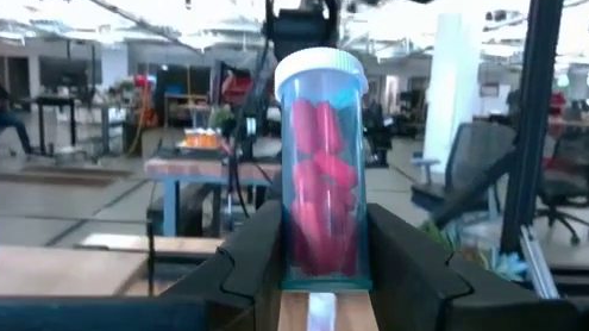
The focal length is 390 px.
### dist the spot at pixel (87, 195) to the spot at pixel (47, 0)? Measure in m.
2.596

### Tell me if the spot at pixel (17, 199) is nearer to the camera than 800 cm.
Yes

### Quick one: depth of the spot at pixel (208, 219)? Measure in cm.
262.9

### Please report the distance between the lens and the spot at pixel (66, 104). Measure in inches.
187.7

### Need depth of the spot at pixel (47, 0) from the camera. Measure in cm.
451.3

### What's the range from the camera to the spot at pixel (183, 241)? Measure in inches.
30.4

